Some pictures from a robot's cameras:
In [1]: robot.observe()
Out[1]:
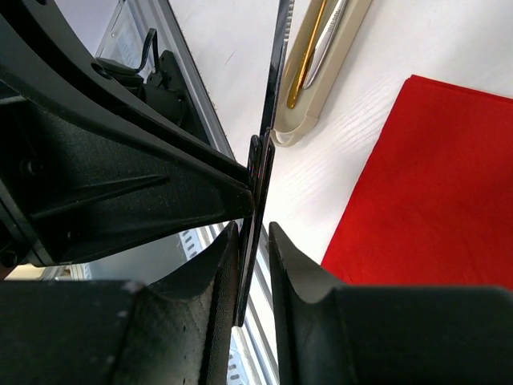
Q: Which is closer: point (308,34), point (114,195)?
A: Point (114,195)
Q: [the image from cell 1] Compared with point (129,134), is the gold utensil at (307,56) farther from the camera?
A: Yep
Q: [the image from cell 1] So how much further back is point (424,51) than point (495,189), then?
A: Around 30 mm
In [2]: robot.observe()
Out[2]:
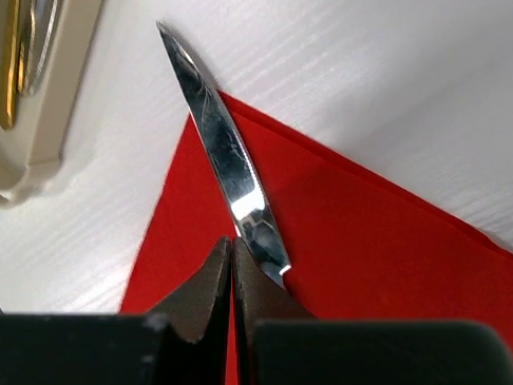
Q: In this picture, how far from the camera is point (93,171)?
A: Around 196 mm
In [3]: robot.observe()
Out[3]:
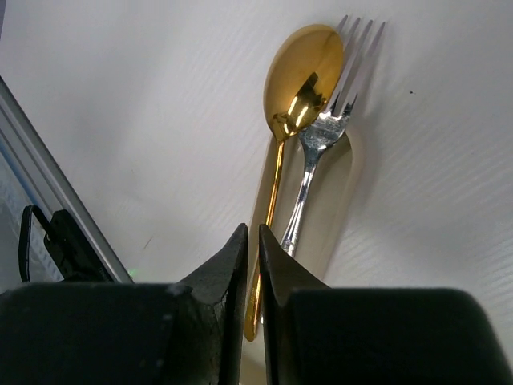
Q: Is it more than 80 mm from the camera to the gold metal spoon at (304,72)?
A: Yep
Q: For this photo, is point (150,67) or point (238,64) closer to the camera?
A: Point (238,64)
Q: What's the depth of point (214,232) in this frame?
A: Around 227 mm
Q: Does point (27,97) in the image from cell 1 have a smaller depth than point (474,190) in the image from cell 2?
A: Yep
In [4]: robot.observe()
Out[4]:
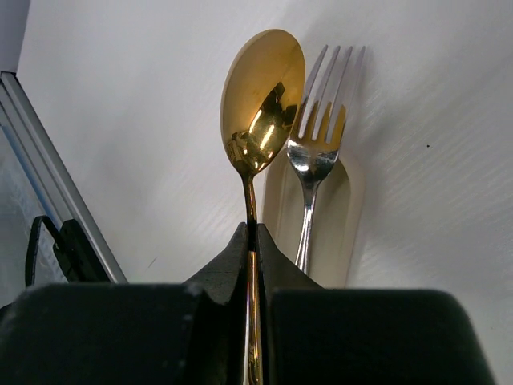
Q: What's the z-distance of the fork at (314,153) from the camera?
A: Around 139 mm
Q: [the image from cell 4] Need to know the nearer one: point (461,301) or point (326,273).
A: Point (461,301)
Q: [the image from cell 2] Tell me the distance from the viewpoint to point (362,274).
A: Around 164 mm
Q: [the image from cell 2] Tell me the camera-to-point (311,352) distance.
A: Around 32 mm
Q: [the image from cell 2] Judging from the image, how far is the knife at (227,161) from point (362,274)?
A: Around 70 mm
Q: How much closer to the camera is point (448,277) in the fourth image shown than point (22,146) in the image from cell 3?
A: 229 mm
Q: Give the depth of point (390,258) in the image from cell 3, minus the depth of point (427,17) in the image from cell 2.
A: 26 mm
